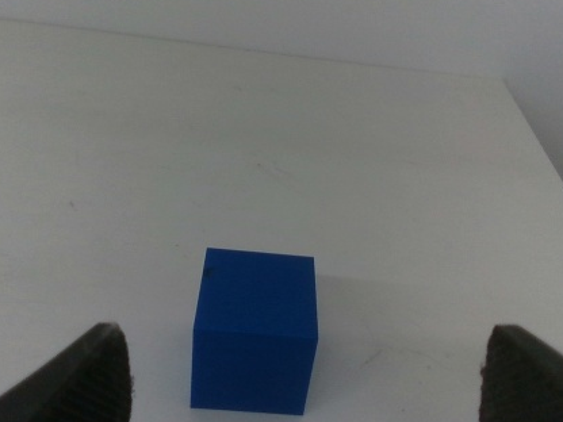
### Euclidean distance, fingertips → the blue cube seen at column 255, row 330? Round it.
approximately 12cm

